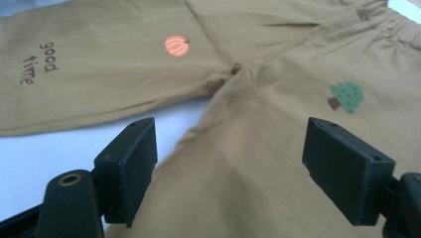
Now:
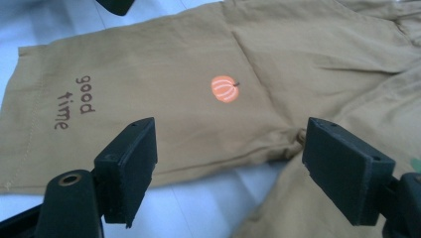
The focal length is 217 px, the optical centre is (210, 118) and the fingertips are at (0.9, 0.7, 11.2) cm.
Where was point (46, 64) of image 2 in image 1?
[10, 32]
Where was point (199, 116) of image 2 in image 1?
[153, 67]
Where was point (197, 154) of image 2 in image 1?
[150, 94]
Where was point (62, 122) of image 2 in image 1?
[27, 79]
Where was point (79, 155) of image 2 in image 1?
[45, 102]
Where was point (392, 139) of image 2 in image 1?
[315, 71]
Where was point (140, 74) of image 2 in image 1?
[100, 38]
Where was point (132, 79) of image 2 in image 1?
[92, 43]
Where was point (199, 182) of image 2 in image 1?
[150, 114]
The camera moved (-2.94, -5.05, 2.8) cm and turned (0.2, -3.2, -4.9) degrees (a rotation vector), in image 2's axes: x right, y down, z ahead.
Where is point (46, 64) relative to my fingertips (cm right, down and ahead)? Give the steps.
Same point in image 1: (10, 32)
Lens distortion: small
With the camera's turn undone = (10, 32) rotated by (-0.2, 3.2, 4.9) degrees = (39, 21)
Shift in y = 21 − 64 = -43 px
Pixels from centre = 21 − 118 = -97 px
Depth = (focal length × move down − pixels from centre × move ahead) ÷ shift = (217 × (-5.05) − (-97) × 2.8) ÷ (-43) = (-1095.85 − (-271.6)) ÷ (-43) = -824.25 ÷ (-43) = 19.2 cm
Right of the camera = (x − centre x) × depth ÷ focal length = (46 − 210) × 19.2 ÷ 217 = -14.5 cm
Down from the camera = (y − centre y) × depth ÷ focal length = (64 − 118) × 19.2 ÷ 217 = -4.8 cm
From the fingertips = (right, down, depth) − fingertips = (-14.5, -4.8, 19.2) − (0.9, 0.7, 11.2) = (-15.4, -5.5, 8.0) cm
Between the fingers? no
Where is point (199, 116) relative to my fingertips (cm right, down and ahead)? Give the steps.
Same point in image 1: (153, 67)
Lens distortion: small
With the camera's turn undone = (153, 67) rotated by (-0.2, 3.2, 4.9) degrees = (170, 64)
Shift in y = 64 − 116 = -52 px
Pixels from centre = 64 − 118 = -54 px
Depth = (focal length × move down − pixels from centre × move ahead) ÷ shift = (217 × (-5.05) − (-54) × 2.8) ÷ (-52) = (-1095.85 − (-151.2)) ÷ (-52) = -944.65 ÷ (-52) = 18.2 cm
Right of the camera = (x − centre x) × depth ÷ focal length = (199 − 210) × 18.2 ÷ 217 = -0.9 cm
Down from the camera = (y − centre y) × depth ÷ focal length = (116 − 118) × 18.2 ÷ 217 = -0.2 cm
From the fingertips = (right, down, depth) − fingertips = (-0.9, -0.2, 18.2) − (0.9, 0.7, 11.2) = (-1.8, -0.9, 7.0) cm
Between the fingers? no
